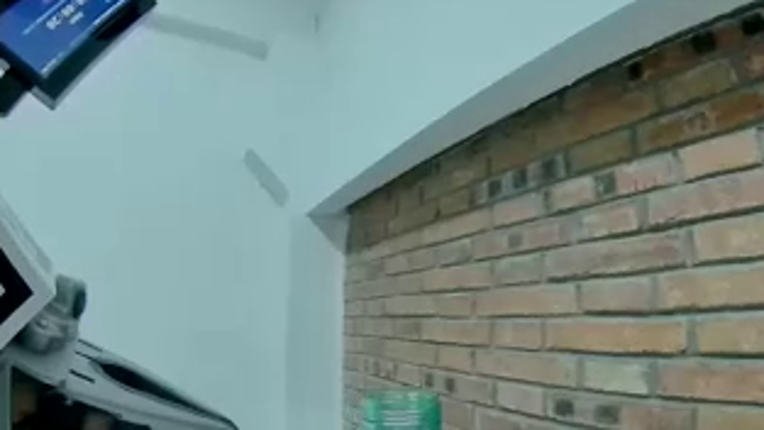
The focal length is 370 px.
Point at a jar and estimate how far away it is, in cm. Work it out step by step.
Pixel: (401, 419)
Edge pixels: (362, 419), (440, 419)
Span in the image = 440 - 362 = 78 px
Physical span: about 5.8 cm
Depth = focal length * physical span / span in the image = 370 * 5.8 / 78 = 27.5 cm
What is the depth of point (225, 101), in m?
1.215
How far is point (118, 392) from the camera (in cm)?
13.6
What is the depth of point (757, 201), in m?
0.368
